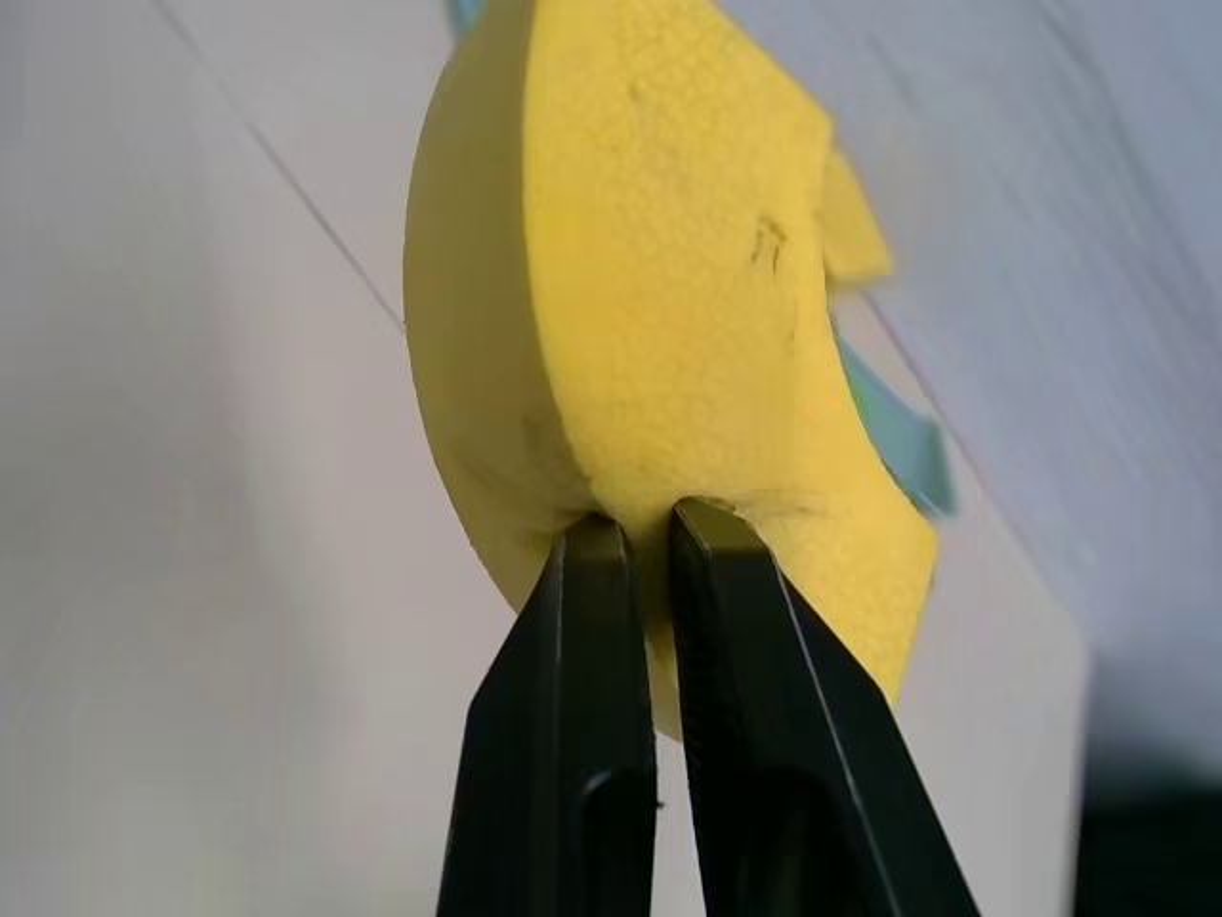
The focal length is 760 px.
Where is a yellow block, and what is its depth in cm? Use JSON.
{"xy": [638, 209], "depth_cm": 9.1}
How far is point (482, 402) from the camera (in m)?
0.093
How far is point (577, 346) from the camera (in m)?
0.082
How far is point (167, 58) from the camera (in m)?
0.281
